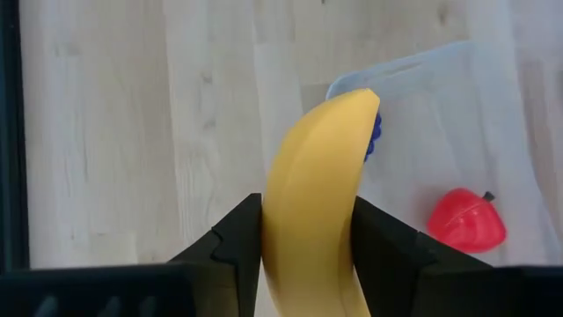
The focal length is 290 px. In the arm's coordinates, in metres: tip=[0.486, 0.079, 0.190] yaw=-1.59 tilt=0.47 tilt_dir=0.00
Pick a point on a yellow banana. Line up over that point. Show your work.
Yellow banana: pixel (318, 194)
Spot straight below the gripper: (310, 210)
Gap right in the picture ≈ 0.000 m
Gap up in the picture ≈ 0.006 m
Picture right, in the arm's axes = (cos(yaw), sin(yaw)) = (cos(-1.59), sin(-1.59)) = (-0.019, -1.000)
Picture up, in the arm's axes = (-sin(yaw), cos(yaw)) = (1.000, -0.019)
Move = gap right · picture right + gap up · picture up = 0.000 · (-0.019, -1.000) + 0.006 · (1.000, -0.019) = (0.006, 0.000) m
Goal = tip + move = (0.486, 0.079) + (0.006, 0.000) = (0.492, 0.079) m
Length of the move = √(0.006² + 0.000²) = 0.006 m
Lined up to begin with (within 0.02 m)? 0.006 < 0.02, so yes
